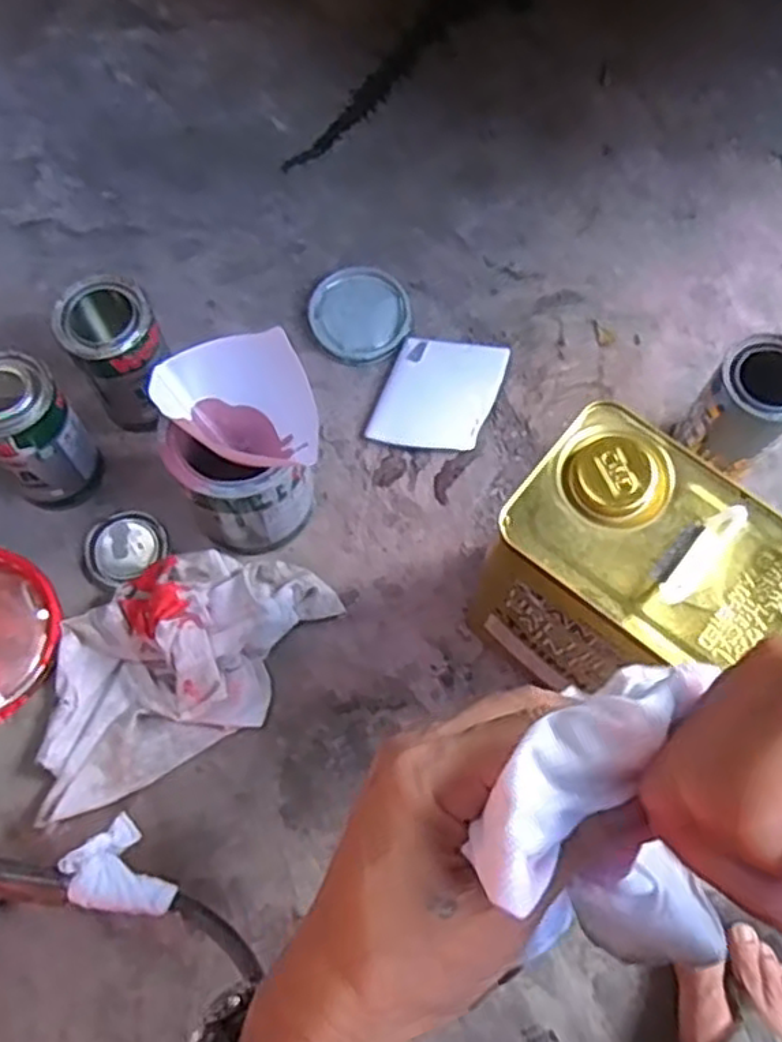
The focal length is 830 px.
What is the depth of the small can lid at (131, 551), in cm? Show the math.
Edges: (87, 578), (164, 526)
Actual size ~ 7.7 cm
Apparent size = sqrt((164 - 87)**2 + (578 - 526)**2) = 93 px
Depth = focal length * actual size / apparent size = 830 * 7.7 / 93 = 68.7 cm
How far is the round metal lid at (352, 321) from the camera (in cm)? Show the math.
Edges: (306, 315), (411, 315)
Actual size ~ 9.7 cm
Apparent size = 411 - 306 = 105 px
Depth = focal length * actual size / apparent size = 830 * 9.7 / 105 = 76.7 cm
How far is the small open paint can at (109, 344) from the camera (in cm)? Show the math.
Edges: (64, 292), (156, 425)
Actual size ~ 13.4 cm
Apparent size = sqrt((156 - 64)**2 + (425 - 292)**2) = 162 px
Depth = focal length * actual size / apparent size = 830 * 13.4 / 162 = 68.7 cm
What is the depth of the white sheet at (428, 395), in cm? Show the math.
Edges: (364, 436), (509, 350)
Actual size ~ 15.0 cm
Apparent size = sqrt((509 - 364)**2 + (436 - 350)**2) = 169 px
Depth = focal length * actual size / apparent size = 830 * 15.0 / 169 = 73.7 cm
